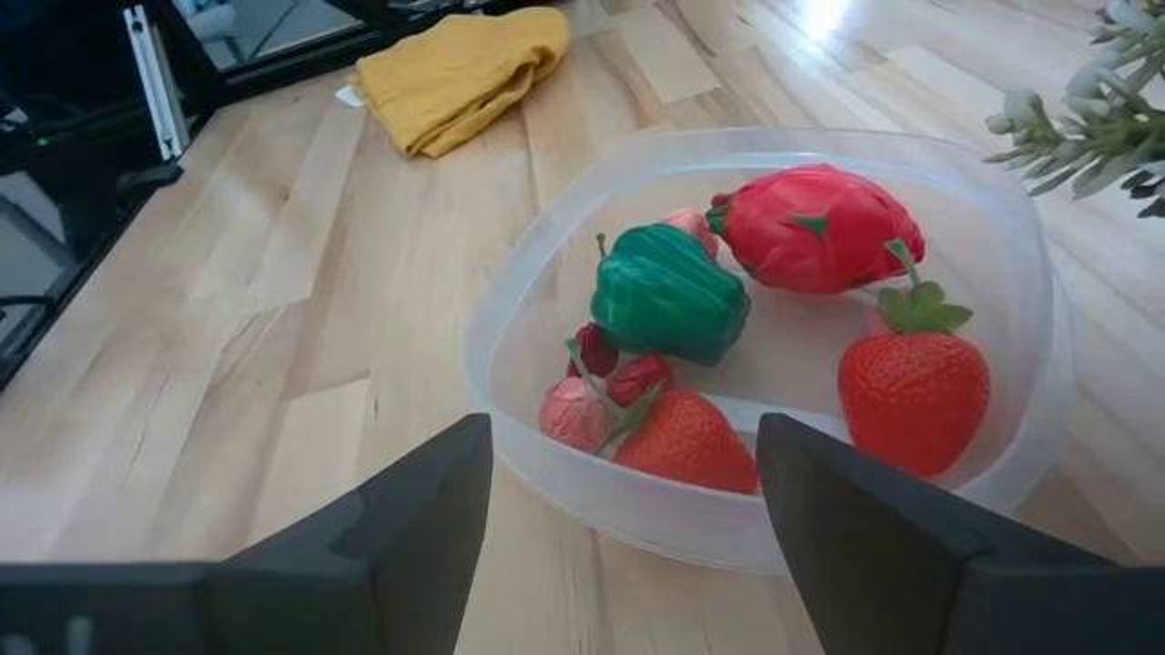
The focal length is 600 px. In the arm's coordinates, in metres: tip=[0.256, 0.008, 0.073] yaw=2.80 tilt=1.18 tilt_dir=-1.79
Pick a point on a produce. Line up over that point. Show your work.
Produce: pixel (730, 319)
Where the gripper would land: (701, 616)
Gap right in the picture: about 0.026 m
Gap up in the picture: about 0.081 m
Picture right, in the arm's axes = (cos(yaw), sin(yaw)) = (cos(2.80), sin(2.80)) = (-0.942, 0.335)
Picture up, in the arm's axes = (-sin(yaw), cos(yaw)) = (-0.335, -0.942)
Move = gap right * picture right + gap up * picture up = 0.026 * (-0.942, 0.335) + 0.081 * (-0.335, -0.942) = (-0.052, -0.068) m
Target = tip + move = (0.256, 0.008) + (-0.052, -0.068) = (0.204, -0.060) m
Distance to move = sqrt((-0.052)^2 + (-0.068)^2) = 0.086 m
Lined up already (within 0.02 m)? 0.086 >= 0.02, so no
